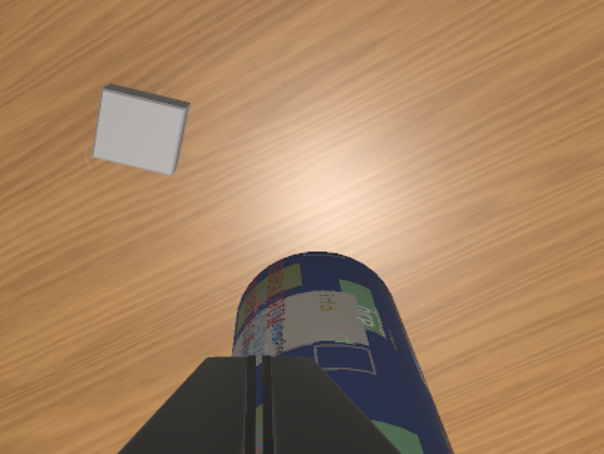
Out of the spot at pixel (5,417) and the block at (140,128), the one further from the camera is the spot at pixel (5,417).
From where the picture was taken, the spot at pixel (244,29) is about 8 inches away.
A straight line from the block at (140,128) to the spot at pixel (5,417) would be 6 inches long.
Of the spot at pixel (479,427) and the spot at pixel (585,46), the one in front from the camera's view is the spot at pixel (585,46).
The spot at pixel (518,106) sits 9 inches from the camera.
For the spot at pixel (424,228) versus the spot at pixel (332,360), the deeper object is the spot at pixel (424,228).
The distance separating the spot at pixel (244,29) and the spot at pixel (424,228) is roughly 4 inches.
